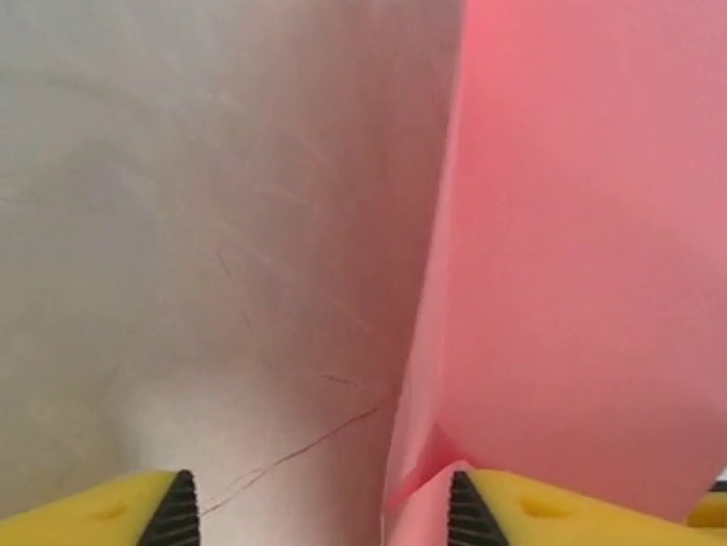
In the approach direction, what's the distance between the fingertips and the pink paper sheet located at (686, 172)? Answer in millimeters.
40
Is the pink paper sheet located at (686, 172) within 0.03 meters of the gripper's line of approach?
No.
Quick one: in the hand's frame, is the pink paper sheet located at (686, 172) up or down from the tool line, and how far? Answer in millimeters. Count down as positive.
-30
